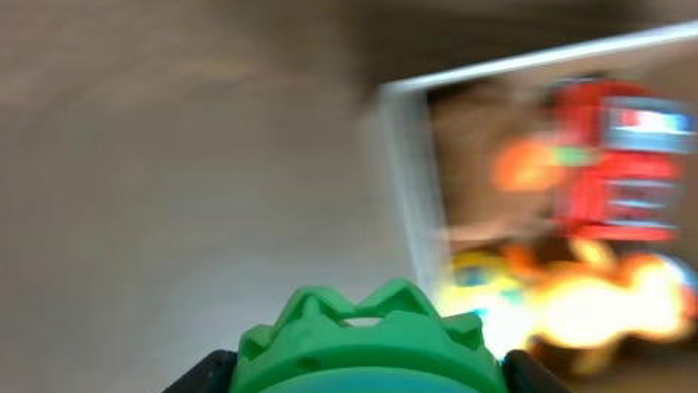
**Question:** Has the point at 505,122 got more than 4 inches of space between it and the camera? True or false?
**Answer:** True.

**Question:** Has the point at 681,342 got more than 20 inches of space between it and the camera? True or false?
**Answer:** False.

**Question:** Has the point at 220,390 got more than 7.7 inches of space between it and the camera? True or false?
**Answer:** False.

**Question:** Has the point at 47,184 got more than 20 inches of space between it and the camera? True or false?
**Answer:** False.

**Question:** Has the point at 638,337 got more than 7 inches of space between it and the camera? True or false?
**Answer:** True.

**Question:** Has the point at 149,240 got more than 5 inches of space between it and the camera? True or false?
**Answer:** True.

